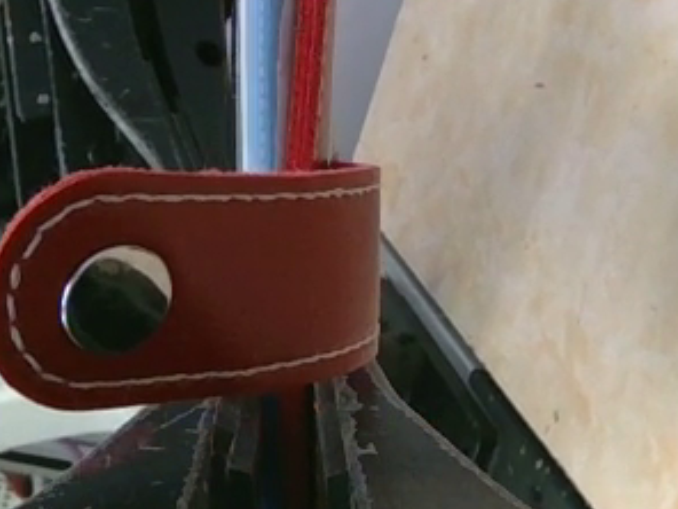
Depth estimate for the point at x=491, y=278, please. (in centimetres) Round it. 50
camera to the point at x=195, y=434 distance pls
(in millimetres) 96
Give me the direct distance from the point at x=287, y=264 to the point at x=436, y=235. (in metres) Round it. 0.48
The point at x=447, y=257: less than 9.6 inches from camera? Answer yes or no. No.
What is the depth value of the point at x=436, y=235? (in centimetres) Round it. 58
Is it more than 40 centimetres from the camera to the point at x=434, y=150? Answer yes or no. Yes.
